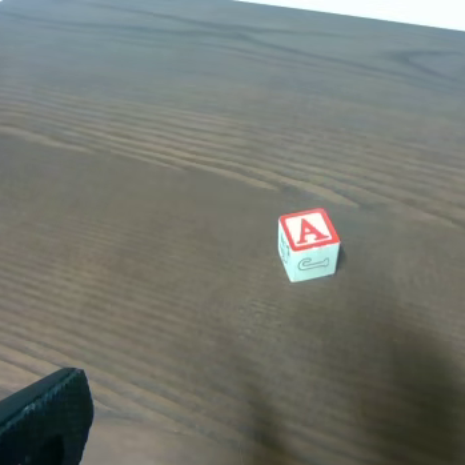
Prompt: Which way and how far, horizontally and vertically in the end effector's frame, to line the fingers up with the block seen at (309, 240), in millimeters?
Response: Move 15 mm to the right and 39 mm down.

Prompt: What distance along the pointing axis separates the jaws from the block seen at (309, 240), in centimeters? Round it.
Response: 16 cm more.

